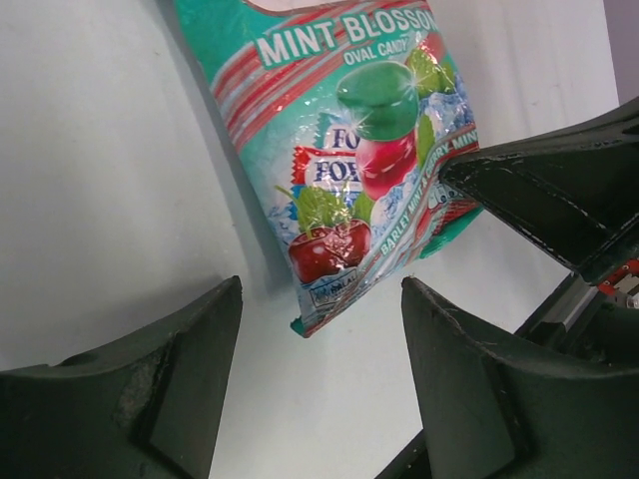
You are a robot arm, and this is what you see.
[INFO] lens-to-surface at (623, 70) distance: 0.541 m
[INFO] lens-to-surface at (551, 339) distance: 0.330 m
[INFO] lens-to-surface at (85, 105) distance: 0.123 m
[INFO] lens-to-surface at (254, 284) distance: 0.157 m
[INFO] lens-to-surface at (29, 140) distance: 0.114 m
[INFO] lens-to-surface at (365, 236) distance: 0.154 m
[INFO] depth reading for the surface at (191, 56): 0.146 m
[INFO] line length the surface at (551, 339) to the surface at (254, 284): 0.290 m
